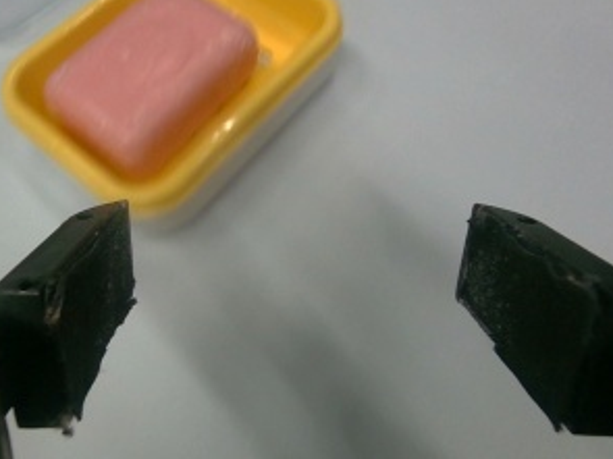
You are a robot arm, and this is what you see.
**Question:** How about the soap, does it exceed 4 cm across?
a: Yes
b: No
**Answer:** a

